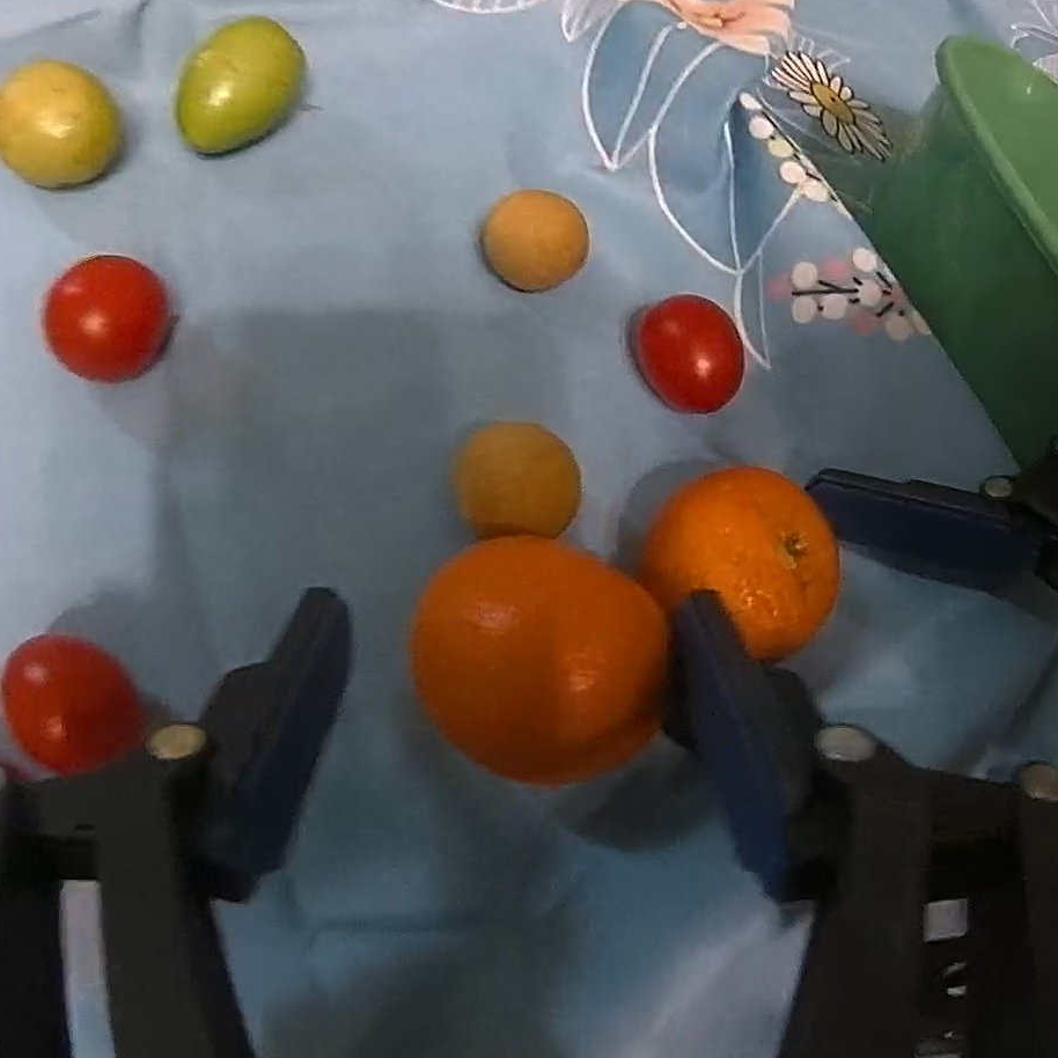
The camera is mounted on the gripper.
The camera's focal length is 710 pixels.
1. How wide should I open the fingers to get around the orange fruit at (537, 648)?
Measured across, the orange fruit at (537, 648) comes to 4.2 cm.
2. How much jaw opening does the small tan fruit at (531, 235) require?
The estimated width of the small tan fruit at (531, 235) is 2.7 cm.
